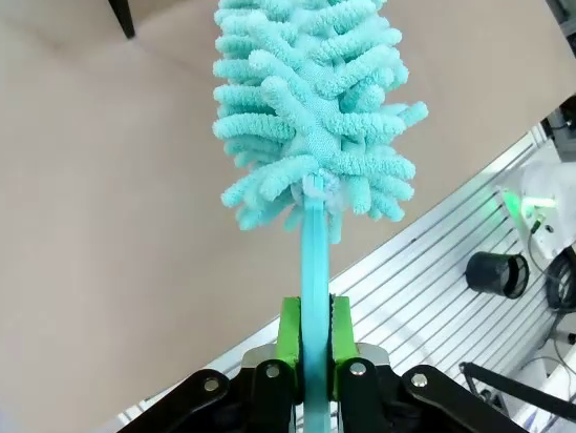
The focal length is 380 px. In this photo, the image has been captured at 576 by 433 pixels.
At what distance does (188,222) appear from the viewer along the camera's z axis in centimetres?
42.3

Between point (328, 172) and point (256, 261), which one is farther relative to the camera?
point (256, 261)

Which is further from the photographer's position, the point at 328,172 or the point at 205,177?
the point at 205,177

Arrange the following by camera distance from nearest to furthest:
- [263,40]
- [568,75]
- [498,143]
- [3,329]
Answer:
1. [263,40]
2. [3,329]
3. [498,143]
4. [568,75]

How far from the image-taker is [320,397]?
0.384 ft

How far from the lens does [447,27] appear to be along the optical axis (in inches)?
20.38

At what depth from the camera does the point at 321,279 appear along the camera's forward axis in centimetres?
12.5

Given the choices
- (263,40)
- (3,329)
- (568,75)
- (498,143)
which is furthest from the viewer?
(568,75)

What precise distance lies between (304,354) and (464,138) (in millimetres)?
500

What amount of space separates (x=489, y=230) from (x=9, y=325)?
2.705 feet

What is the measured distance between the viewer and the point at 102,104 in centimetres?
39.8

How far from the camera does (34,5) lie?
1.210 feet

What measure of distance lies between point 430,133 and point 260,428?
1.634 feet

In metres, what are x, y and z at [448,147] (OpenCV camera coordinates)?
(0.231, -0.099, 0.510)

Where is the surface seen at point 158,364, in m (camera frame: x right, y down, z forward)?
(-0.153, 0.174, 0.411)

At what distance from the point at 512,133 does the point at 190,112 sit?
1.643 feet

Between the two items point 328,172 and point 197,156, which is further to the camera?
point 197,156

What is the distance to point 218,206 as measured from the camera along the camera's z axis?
1.416 ft

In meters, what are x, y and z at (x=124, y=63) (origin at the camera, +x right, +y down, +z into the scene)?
(-0.197, -0.184, 0.405)

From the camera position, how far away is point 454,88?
1.695 ft

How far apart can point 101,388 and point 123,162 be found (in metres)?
0.273

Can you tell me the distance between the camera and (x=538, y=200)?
662 mm

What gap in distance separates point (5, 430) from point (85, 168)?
1.242 ft
